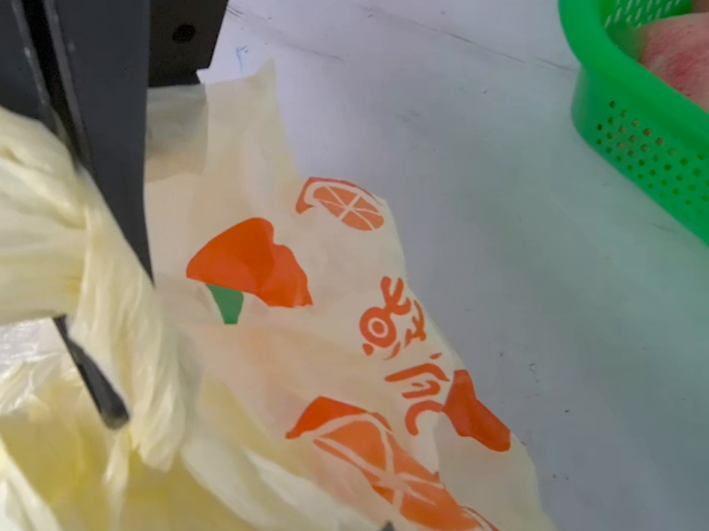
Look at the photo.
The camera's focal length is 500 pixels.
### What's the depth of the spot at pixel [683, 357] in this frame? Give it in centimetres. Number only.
34.9

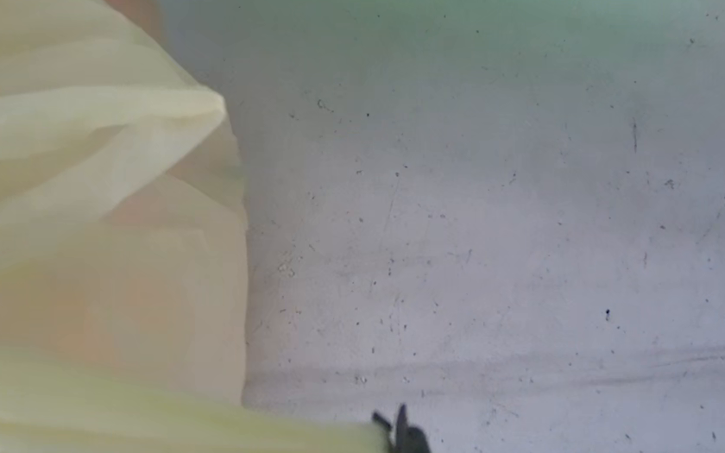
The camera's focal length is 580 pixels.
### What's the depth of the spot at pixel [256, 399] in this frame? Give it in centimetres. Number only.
30.6

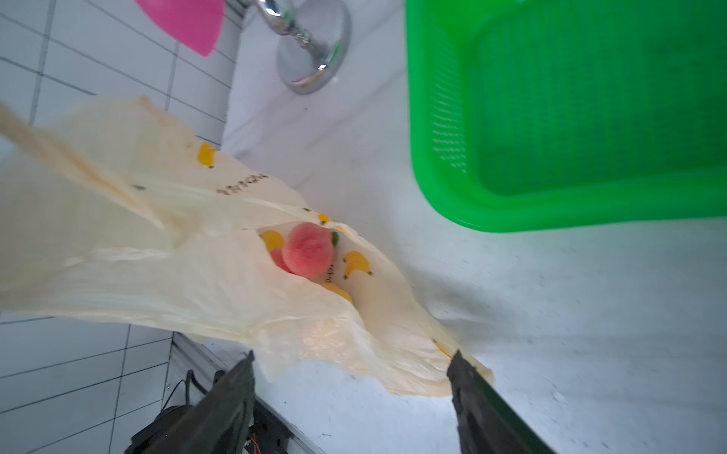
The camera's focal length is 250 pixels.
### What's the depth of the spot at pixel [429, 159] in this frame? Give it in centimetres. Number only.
21.2

